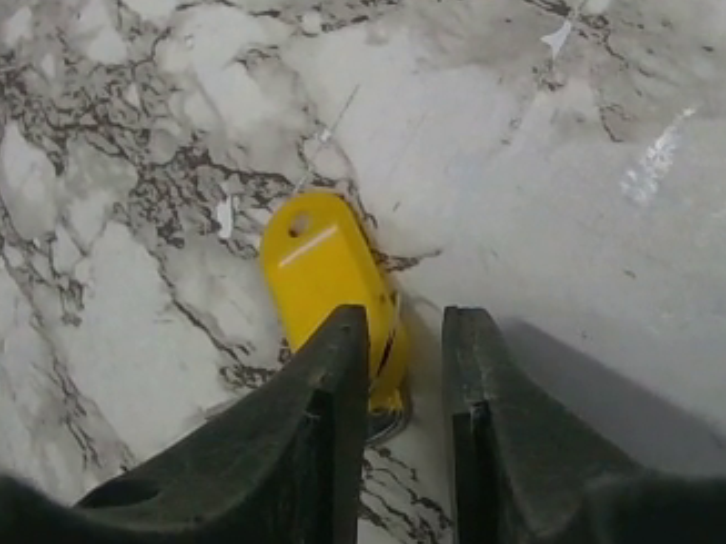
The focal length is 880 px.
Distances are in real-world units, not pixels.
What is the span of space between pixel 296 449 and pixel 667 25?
0.09 meters

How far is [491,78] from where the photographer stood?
15.6 centimetres

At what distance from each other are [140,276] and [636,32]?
130 millimetres

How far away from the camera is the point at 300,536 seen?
0.231 ft

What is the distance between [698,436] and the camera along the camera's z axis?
0.421ft

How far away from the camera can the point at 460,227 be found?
0.518ft

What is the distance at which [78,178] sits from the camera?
0.23 meters

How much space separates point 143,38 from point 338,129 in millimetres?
73

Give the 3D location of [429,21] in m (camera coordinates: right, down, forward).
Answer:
(0.013, -0.048, 0.166)

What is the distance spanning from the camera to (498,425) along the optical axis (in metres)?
0.09

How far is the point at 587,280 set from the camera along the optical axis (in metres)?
0.14

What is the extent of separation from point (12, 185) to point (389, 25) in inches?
5.35

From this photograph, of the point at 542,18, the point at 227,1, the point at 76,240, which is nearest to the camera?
the point at 542,18

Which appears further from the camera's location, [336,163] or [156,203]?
[156,203]

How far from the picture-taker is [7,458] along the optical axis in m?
0.24

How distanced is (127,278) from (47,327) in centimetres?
3.5

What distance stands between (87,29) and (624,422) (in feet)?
0.58

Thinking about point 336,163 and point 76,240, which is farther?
point 76,240

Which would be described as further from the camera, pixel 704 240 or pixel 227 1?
pixel 227 1

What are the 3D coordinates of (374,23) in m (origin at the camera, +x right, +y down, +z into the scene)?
(0.002, -0.050, 0.174)

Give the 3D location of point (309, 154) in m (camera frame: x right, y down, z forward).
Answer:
(-0.011, -0.025, 0.183)

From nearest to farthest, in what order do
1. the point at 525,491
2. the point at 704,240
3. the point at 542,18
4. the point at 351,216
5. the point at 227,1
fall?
the point at 525,491 < the point at 704,240 < the point at 542,18 < the point at 351,216 < the point at 227,1

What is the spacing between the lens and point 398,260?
6.54 inches
